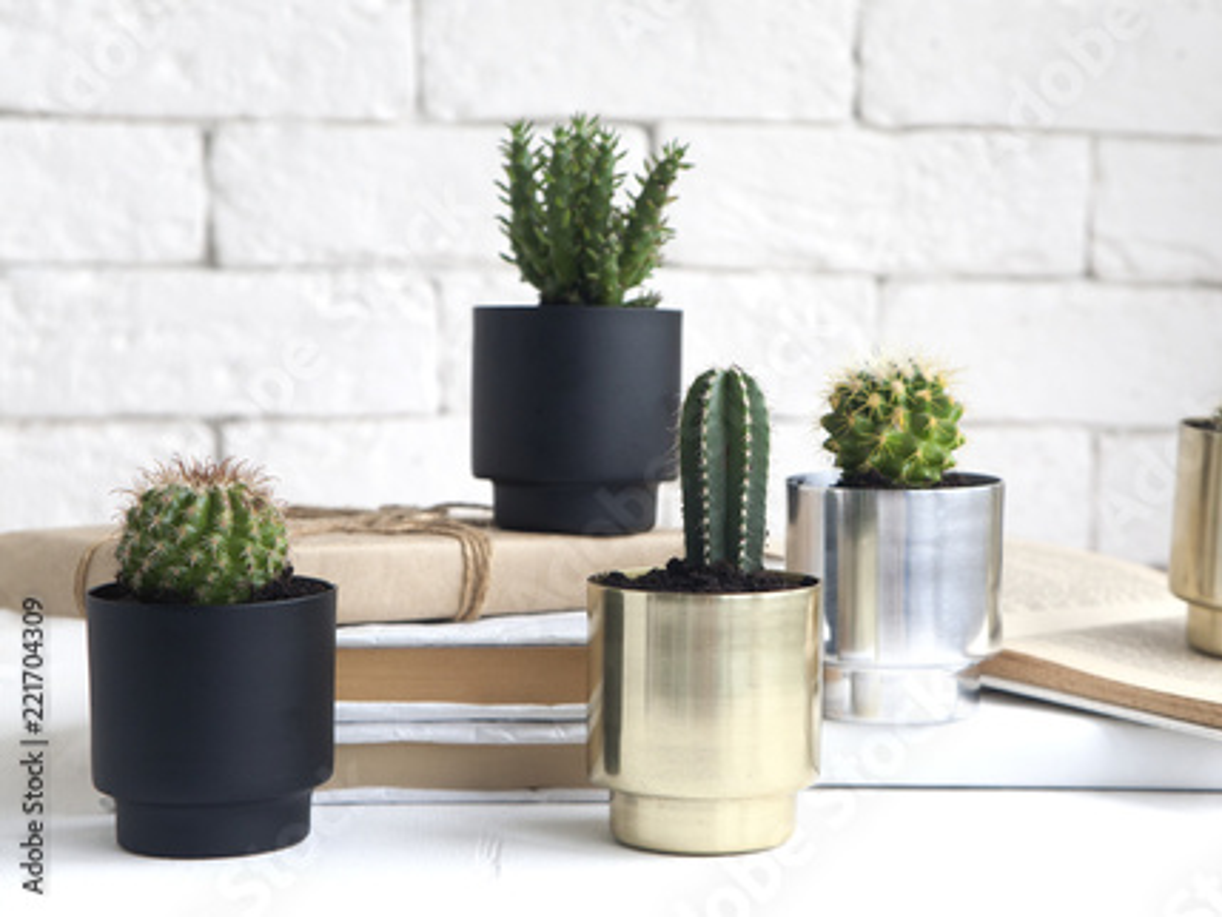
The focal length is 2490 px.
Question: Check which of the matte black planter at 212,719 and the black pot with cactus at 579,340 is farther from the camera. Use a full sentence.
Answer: Of the matte black planter at 212,719 and the black pot with cactus at 579,340, the one with the larger depth is the black pot with cactus.

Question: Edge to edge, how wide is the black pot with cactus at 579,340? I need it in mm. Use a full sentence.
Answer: The true width of the black pot with cactus at 579,340 is 74 millimeters.

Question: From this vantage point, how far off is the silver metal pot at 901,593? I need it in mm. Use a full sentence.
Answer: The silver metal pot at 901,593 is at a depth of 851 millimeters.

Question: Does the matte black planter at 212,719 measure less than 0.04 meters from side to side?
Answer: No

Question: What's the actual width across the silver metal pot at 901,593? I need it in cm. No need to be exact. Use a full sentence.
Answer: The width of the silver metal pot at 901,593 is 8 centimeters.

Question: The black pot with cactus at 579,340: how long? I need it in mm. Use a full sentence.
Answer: Along its longest axis, the black pot with cactus at 579,340 measures 152 millimeters.

